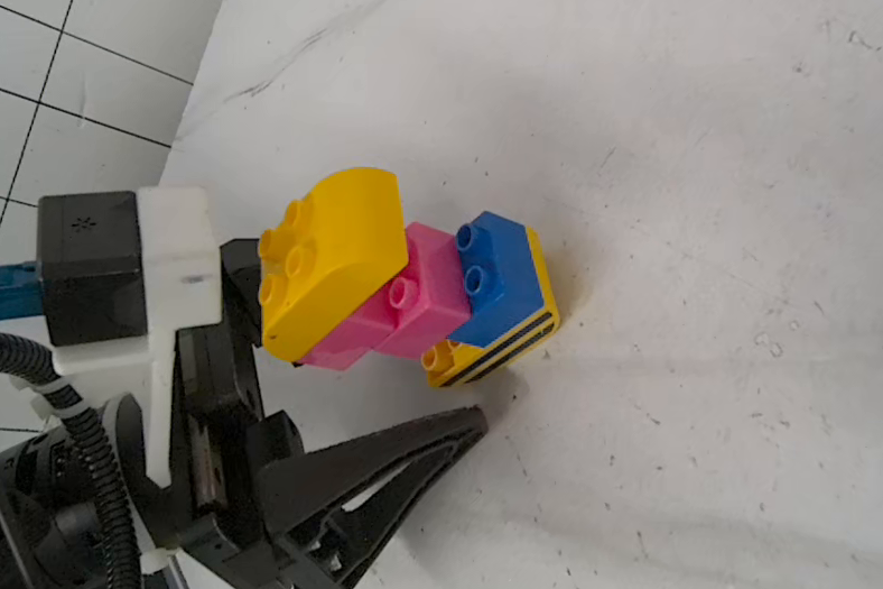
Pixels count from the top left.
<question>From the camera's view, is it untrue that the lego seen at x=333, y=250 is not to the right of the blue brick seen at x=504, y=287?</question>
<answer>no</answer>
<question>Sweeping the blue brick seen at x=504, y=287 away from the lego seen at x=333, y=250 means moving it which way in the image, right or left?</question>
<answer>right</answer>
